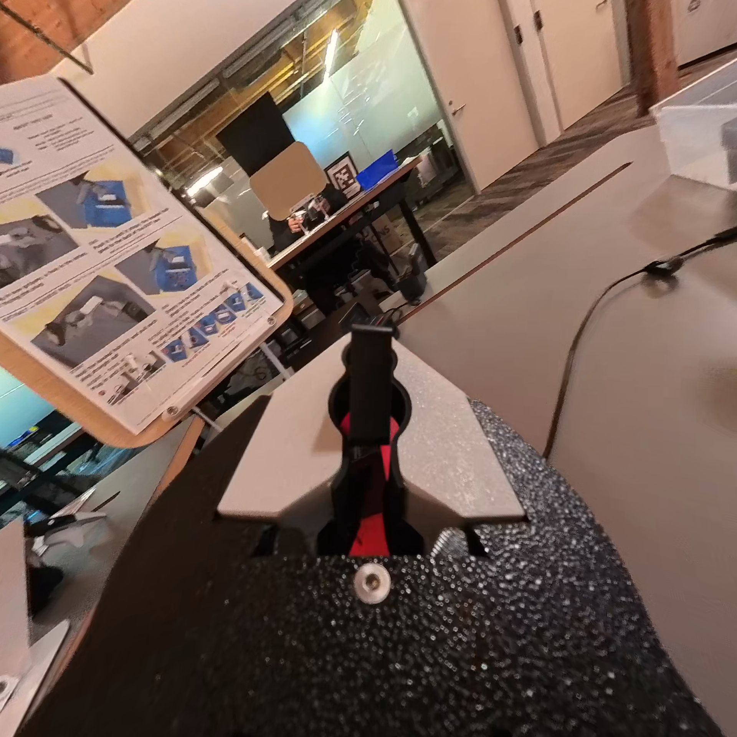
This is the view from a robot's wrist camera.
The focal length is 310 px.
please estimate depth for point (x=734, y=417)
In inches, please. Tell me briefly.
Point (x=734, y=417) lies at roughly 8 in from the camera.
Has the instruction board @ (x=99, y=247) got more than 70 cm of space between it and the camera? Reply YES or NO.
NO
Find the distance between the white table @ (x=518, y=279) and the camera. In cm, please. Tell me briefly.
Looking through the camera, the white table @ (x=518, y=279) is about 50 cm away.
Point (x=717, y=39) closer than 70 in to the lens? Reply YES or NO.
NO
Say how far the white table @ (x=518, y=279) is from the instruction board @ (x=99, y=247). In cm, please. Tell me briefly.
Straight-line distance, the white table @ (x=518, y=279) to the instruction board @ (x=99, y=247): 62 cm.
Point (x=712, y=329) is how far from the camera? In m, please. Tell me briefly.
The distance between the lens and point (x=712, y=329) is 0.27 m.
